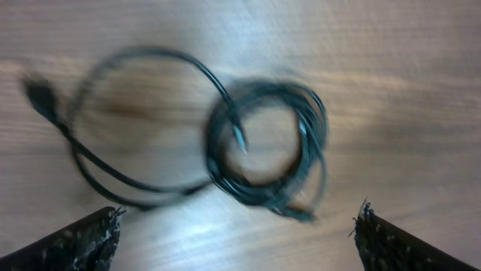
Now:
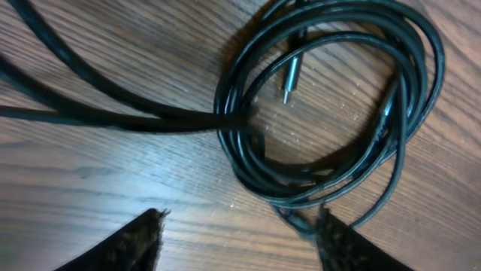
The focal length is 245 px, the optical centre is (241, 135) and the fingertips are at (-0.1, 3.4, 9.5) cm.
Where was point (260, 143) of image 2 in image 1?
[243, 176]
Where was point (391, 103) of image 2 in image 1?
[303, 127]
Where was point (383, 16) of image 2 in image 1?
[274, 94]
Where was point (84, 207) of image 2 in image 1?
[159, 257]
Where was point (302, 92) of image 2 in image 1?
[253, 141]
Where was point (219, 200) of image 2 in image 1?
[236, 219]
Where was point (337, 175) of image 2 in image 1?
[292, 175]
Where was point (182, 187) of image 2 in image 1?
[211, 221]
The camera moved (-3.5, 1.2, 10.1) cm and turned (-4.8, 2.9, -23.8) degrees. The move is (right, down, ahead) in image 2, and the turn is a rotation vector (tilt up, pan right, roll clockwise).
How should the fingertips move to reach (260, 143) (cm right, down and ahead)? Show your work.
Same point in image 1: (243, 176)
Lens distortion: small
With the camera's turn undone = (243, 176) rotated by (4.8, -2.9, 23.8) degrees = (219, 151)
Parallax in x = 219 - 260 = -41 px
Pixels from centre = 219 - 241 = -22 px
Depth = (focal length * move right - pixels from centre * move ahead) / parallax = (245 * (-3.5) - (-22) * 10.1) / (-41) = (-857.5 - (-222.2)) / (-41) = -635.3 / (-41) = 15.5 cm
Right of the camera = (x - centre x) * depth / focal length = (260 - 241) * 15.5 / 245 = 1.2 cm
Down from the camera = (y - centre y) * depth / focal length = (143 - 135) * 15.5 / 245 = 0.5 cm
Offset = (right, down, depth) - fingertips = (1.2, 0.5, 15.5) - (-0.1, 3.4, 9.5) = (1.3, -2.9, 6.0) cm
If I closed now, would that point be between the fingertips? no
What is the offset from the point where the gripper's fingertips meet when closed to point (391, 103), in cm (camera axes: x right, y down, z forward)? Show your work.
Same point in image 1: (303, 127)
Lens distortion: small
With the camera's turn undone = (303, 127) rotated by (4.8, -2.9, 23.8) degrees = (293, 130)
Parallax in x = 293 - 391 = -98 px
Pixels from centre = 293 - 241 = 52 px
Depth = (focal length * move right - pixels from centre * move ahead) / parallax = (245 * (-3.5) - 52 * 10.1) / (-98) = (-857.5 - 525.2) / (-98) = -1382.7 / (-98) = 14.1 cm
Right of the camera = (x - centre x) * depth / focal length = (391 - 241) * 14.1 / 245 = 8.6 cm
Down from the camera = (y - centre y) * depth / focal length = (103 - 135) * 14.1 / 245 = -1.8 cm
Offset = (right, down, depth) - fingertips = (8.6, -1.8, 14.1) - (-0.1, 3.4, 9.5) = (8.7, -5.2, 4.6) cm
If I closed now, would that point be between the fingertips? no
